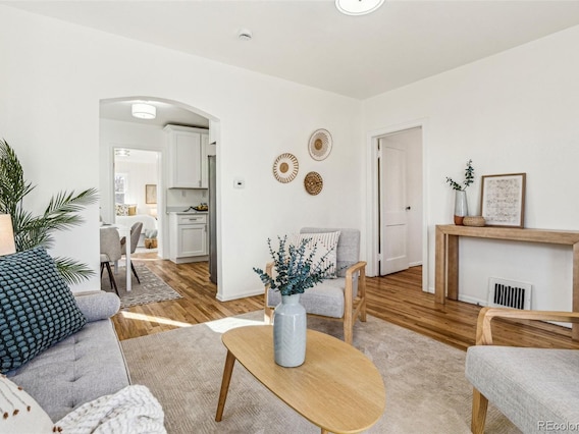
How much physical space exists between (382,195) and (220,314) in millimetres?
3005

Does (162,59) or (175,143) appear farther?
(175,143)

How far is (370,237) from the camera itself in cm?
478

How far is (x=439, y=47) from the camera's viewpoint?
127 inches

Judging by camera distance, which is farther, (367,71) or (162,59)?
(367,71)

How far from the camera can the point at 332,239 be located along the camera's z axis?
9.68 feet

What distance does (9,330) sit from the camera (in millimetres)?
1150

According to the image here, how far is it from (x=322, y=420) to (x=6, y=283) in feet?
4.33

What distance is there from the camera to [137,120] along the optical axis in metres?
5.62

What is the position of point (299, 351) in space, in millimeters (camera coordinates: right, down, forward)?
(40, 583, 1352)

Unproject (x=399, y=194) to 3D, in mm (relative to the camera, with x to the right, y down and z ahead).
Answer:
(1762, -369, 5126)

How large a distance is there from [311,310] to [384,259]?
2.75 metres

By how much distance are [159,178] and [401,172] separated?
450 cm

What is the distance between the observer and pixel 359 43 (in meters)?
3.10

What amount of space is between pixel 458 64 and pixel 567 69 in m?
1.00

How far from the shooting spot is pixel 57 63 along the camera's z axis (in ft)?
8.57

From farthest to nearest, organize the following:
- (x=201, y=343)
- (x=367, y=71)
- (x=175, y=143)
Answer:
(x=175, y=143), (x=367, y=71), (x=201, y=343)

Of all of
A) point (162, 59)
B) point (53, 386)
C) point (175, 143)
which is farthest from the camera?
point (175, 143)

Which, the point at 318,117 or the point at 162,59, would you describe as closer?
the point at 162,59

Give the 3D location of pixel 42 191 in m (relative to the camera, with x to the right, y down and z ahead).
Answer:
(-2.08, -0.22, 2.55)

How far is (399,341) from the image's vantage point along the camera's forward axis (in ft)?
8.21

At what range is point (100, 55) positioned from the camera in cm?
280

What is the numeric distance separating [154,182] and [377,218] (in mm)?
7941
